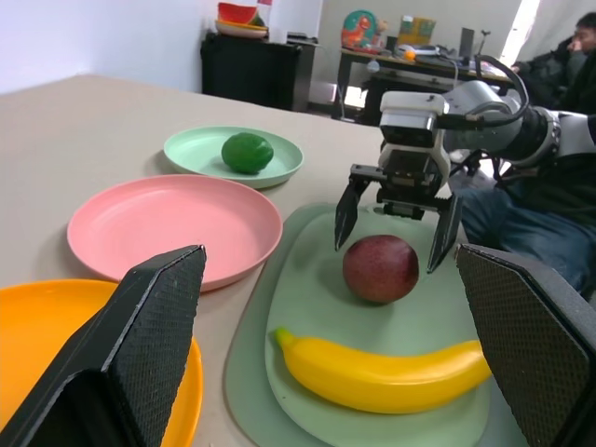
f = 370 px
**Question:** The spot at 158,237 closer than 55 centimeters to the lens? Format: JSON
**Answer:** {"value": true}

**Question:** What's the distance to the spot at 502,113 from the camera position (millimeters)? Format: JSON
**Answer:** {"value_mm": 346}

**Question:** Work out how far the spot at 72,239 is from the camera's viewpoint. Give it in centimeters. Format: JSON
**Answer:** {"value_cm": 30.5}

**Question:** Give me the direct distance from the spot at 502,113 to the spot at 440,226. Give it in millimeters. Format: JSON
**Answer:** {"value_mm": 142}

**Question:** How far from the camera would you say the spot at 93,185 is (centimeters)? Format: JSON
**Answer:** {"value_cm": 42.3}

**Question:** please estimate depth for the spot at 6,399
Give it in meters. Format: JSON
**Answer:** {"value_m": 0.207}

